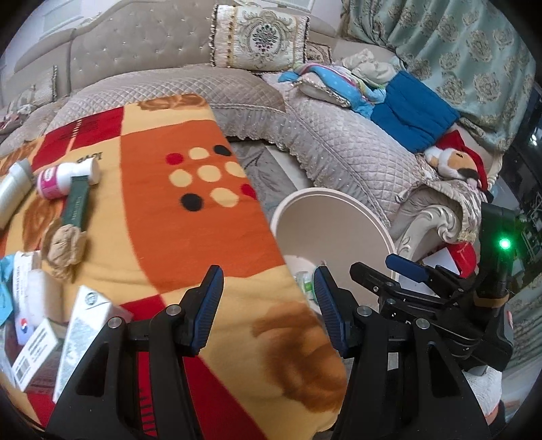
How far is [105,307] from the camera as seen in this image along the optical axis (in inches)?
4.21

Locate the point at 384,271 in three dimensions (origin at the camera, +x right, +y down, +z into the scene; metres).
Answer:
(0.233, 0.102, 0.365)

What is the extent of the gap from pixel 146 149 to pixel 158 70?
1117 mm

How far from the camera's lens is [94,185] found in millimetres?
222

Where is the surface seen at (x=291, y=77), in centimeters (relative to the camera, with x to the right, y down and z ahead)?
(14.4, -90.6, 108.3)

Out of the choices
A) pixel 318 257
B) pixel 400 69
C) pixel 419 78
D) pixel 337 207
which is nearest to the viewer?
pixel 337 207

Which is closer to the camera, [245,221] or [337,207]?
[245,221]

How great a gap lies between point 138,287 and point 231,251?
0.344 ft

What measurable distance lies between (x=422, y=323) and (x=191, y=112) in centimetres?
48.5

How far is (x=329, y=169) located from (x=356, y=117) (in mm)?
306

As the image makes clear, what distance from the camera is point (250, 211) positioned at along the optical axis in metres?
0.25

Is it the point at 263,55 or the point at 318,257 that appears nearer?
the point at 318,257

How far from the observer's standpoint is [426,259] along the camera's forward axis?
26.87 inches

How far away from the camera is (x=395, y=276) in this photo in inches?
12.83

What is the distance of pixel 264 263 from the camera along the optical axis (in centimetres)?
21.4

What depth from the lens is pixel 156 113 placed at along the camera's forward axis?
365 mm

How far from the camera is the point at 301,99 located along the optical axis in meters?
0.97
